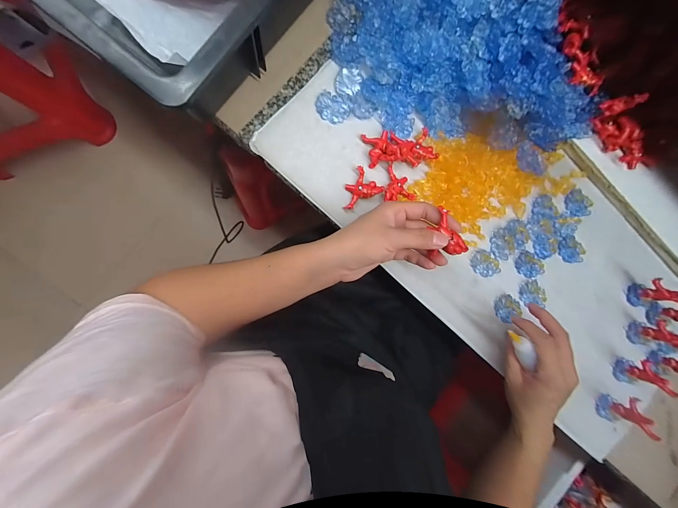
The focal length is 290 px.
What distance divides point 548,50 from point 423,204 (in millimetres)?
213

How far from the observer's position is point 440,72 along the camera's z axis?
308 mm

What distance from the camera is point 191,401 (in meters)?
0.16

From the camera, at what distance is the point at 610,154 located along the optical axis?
35.9 cm

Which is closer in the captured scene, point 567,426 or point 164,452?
point 164,452

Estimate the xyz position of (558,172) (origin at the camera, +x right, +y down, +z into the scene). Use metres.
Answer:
(0.277, -0.103, 0.369)

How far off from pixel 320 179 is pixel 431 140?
142 millimetres

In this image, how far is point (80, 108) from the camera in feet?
2.78

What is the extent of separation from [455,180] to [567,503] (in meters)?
0.71

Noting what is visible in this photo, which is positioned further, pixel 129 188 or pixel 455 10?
pixel 129 188

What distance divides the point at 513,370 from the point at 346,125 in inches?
13.02

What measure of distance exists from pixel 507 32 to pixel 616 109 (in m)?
0.15

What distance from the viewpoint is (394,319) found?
434mm

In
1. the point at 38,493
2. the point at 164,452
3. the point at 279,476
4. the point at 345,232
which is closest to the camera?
the point at 38,493

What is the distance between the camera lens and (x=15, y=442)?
11.3 cm

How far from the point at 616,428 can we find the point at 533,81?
0.44 metres

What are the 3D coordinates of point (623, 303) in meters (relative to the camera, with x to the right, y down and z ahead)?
(0.372, 0.065, 0.381)

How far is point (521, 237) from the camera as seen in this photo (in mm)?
361

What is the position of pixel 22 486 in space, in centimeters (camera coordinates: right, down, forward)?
(-10.8, 7.9, 10.1)

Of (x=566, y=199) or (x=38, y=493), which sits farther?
(x=566, y=199)

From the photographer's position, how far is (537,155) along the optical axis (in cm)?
34.4

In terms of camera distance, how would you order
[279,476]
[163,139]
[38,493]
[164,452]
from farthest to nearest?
[163,139], [279,476], [164,452], [38,493]

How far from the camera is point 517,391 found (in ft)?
1.04
